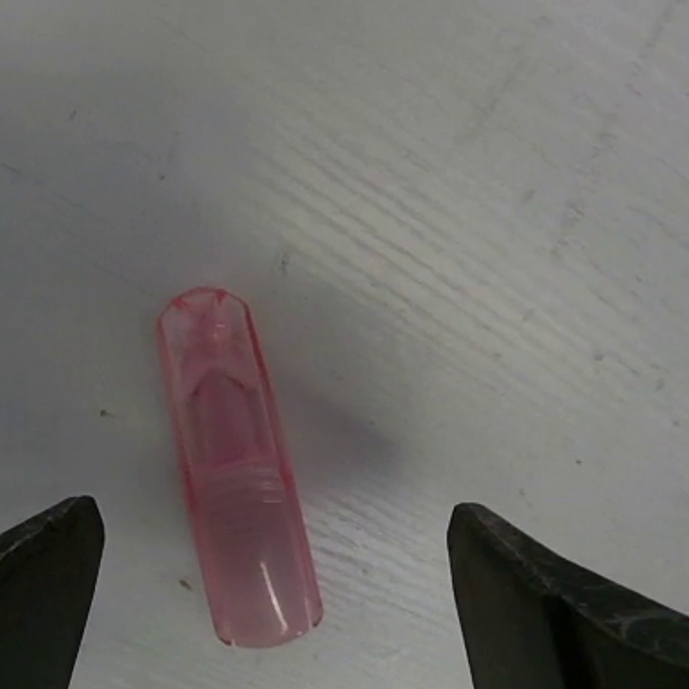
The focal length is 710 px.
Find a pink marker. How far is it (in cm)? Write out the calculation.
Pixel: (264, 600)
Edge pixels: (184, 478), (287, 455)
Size in pixels = √((287 - 184)² + (478 - 455)²) = 106 px
Real size ≈ 2.4 cm
Distance = focal length × real size / size in pixels = 710 × 2.4 / 106 = 16.1 cm
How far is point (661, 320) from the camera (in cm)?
16.9
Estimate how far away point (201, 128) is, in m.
0.14
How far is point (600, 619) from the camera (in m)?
0.08
